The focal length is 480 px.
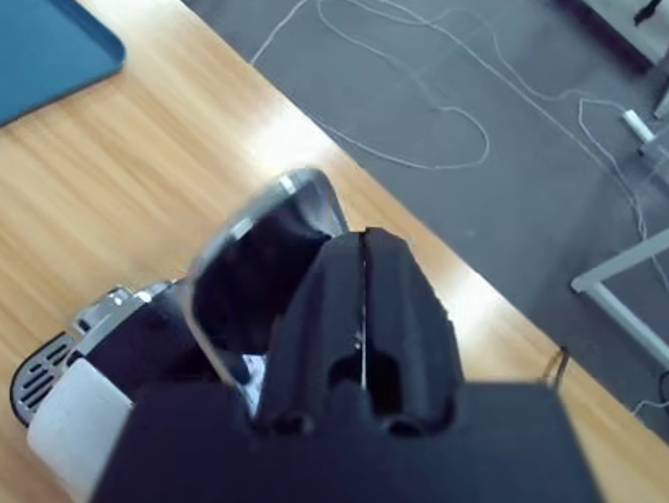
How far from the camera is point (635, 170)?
2.397 m

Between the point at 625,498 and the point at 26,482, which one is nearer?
the point at 26,482

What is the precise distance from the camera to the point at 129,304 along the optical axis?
0.618ft

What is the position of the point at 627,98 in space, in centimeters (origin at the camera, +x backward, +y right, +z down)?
(-276.9, 167.6, -87.3)

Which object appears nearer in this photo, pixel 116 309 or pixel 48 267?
pixel 116 309

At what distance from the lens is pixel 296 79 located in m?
1.746

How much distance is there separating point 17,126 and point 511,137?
1.997m

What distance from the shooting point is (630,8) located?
3.195 metres

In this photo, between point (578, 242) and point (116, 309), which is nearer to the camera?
point (116, 309)

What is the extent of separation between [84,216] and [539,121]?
225.8cm

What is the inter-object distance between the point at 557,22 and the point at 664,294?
1.812 m

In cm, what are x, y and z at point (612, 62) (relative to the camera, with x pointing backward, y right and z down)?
(-294.0, 168.5, -114.2)

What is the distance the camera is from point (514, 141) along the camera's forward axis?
2.098 m

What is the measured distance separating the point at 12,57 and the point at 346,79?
4.978 ft

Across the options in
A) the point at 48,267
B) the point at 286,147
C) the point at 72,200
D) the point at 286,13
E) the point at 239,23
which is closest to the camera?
the point at 48,267

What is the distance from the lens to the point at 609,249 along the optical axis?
1985mm

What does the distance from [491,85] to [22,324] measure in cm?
228.1

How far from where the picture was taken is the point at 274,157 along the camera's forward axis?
1.723ft

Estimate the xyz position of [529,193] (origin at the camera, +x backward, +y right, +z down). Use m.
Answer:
(-1.944, 0.784, -0.232)

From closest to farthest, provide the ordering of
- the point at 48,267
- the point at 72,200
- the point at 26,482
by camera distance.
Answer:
the point at 26,482, the point at 48,267, the point at 72,200

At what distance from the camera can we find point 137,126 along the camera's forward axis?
47.9cm

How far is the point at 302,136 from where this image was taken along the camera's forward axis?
55.7cm

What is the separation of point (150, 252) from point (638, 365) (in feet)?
5.990
